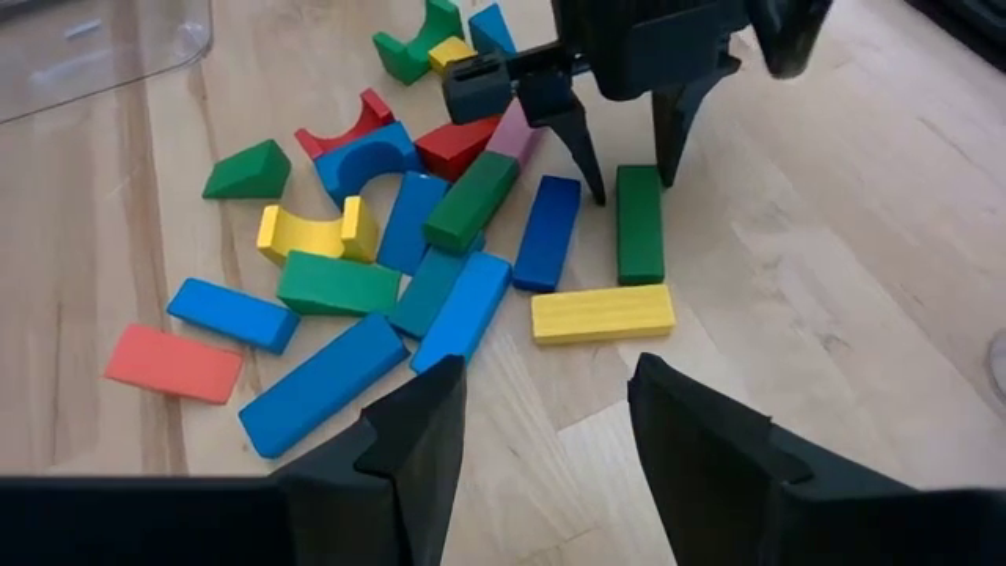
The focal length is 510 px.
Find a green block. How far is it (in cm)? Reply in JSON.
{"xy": [637, 183], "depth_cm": 29.6}
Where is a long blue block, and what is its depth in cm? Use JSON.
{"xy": [557, 202], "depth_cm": 30.0}
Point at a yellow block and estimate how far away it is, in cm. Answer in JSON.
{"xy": [623, 312], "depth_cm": 26.3}
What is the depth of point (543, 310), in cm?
26.9
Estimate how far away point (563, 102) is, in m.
0.254
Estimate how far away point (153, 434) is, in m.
0.279
